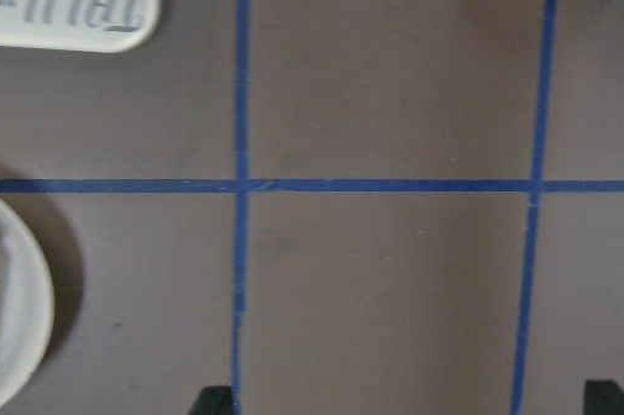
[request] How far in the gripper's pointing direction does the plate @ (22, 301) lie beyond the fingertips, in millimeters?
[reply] Roughly 262 mm.
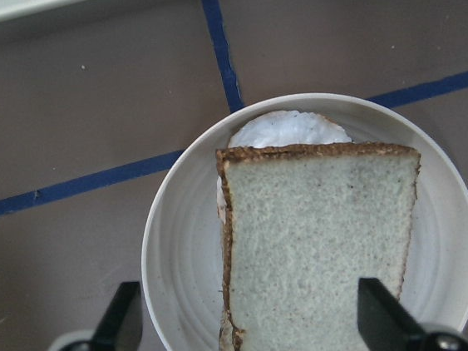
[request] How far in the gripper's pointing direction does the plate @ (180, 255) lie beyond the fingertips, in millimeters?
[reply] Roughly 79 mm.
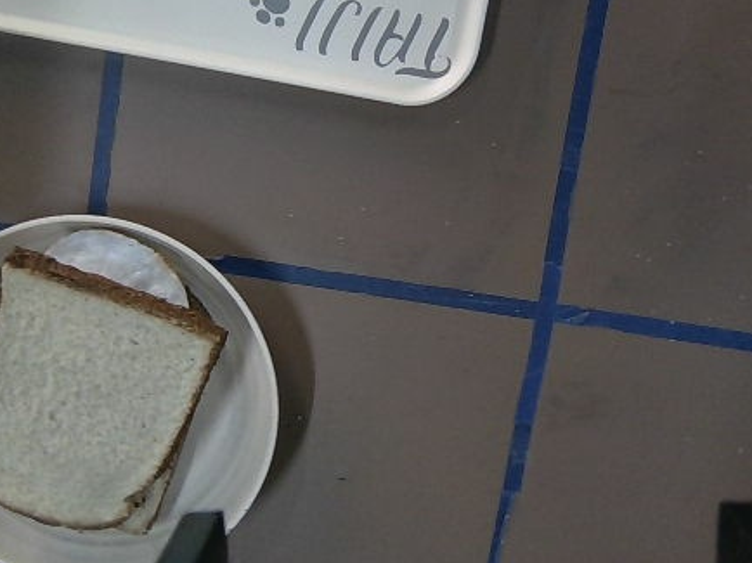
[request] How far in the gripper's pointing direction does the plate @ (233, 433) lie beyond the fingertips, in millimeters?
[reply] Roughly 266 mm.
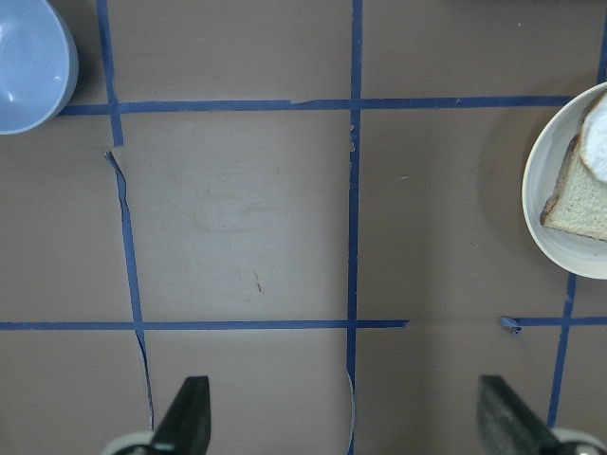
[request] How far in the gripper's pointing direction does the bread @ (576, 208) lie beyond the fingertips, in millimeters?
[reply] Roughly 288 mm.
